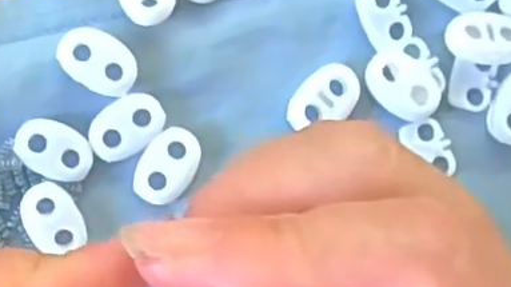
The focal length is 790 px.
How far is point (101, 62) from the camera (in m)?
0.216
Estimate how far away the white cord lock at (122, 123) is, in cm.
22.1
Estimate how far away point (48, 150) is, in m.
0.218
